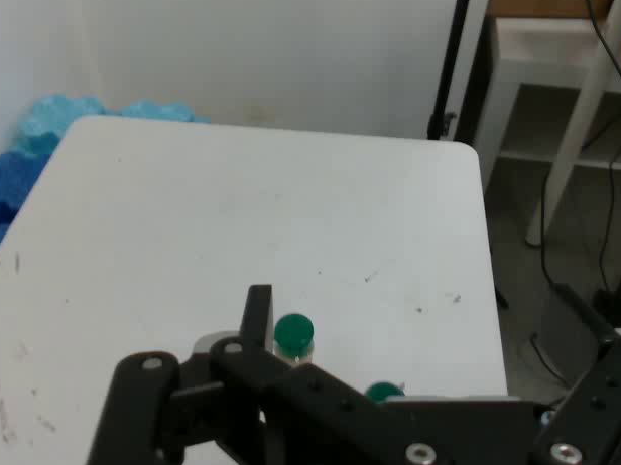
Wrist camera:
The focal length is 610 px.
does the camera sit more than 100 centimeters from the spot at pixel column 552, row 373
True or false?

true

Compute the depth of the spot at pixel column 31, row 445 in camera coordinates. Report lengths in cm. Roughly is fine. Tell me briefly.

Roughly 58 centimeters.

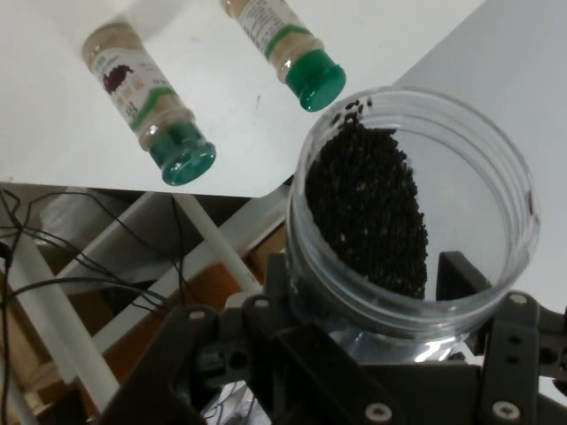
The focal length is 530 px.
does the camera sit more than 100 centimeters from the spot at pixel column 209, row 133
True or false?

false

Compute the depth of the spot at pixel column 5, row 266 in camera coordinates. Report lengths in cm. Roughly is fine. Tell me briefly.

Roughly 66 centimeters.

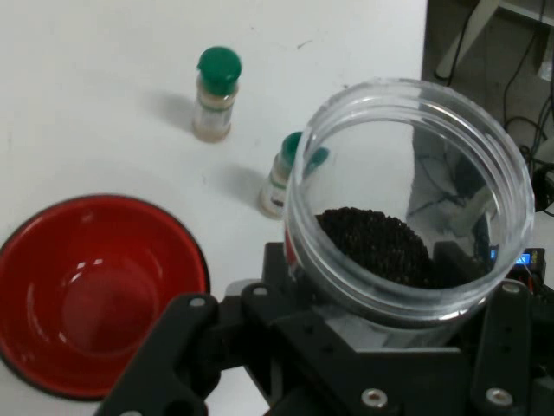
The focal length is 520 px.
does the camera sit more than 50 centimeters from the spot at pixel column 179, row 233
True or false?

false

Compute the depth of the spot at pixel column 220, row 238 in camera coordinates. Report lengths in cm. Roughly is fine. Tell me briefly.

Roughly 48 centimeters.

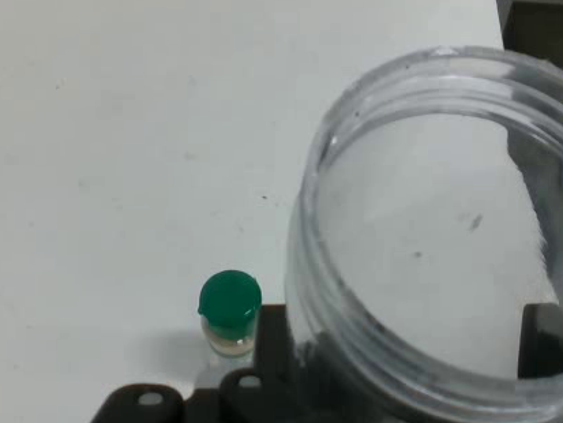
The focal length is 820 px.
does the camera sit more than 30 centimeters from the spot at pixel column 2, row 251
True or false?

true

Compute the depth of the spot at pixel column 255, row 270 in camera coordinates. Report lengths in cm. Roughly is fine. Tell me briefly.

Roughly 60 centimeters.

